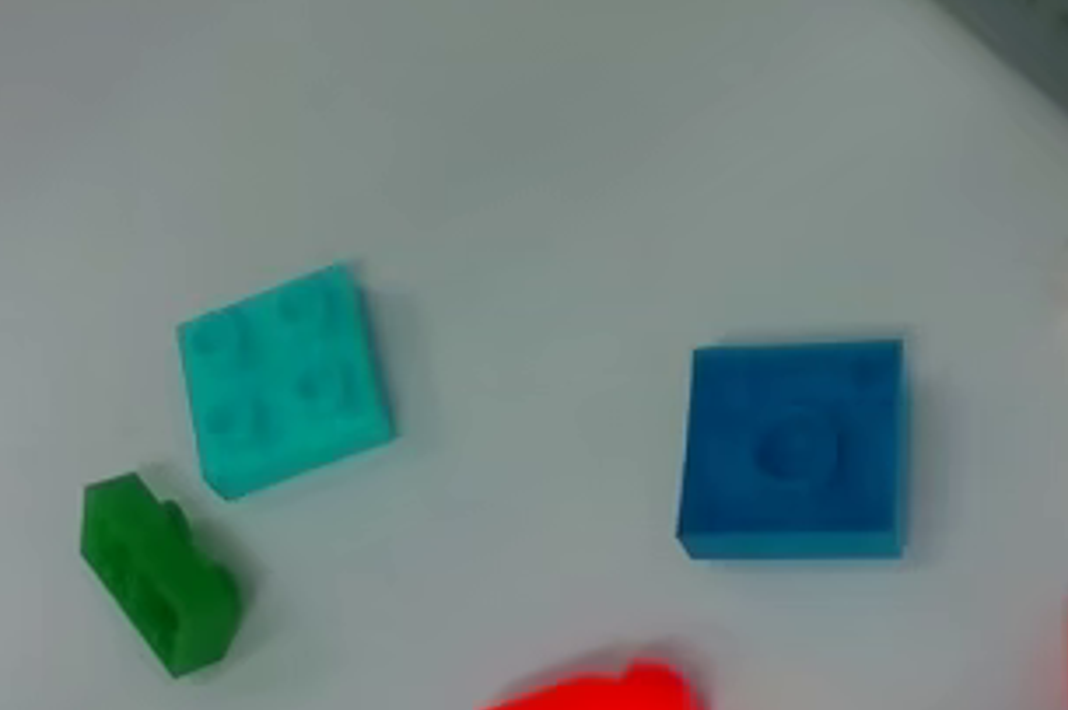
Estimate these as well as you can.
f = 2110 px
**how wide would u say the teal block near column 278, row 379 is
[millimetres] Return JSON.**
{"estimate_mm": 33}

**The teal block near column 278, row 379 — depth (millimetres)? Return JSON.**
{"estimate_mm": 352}

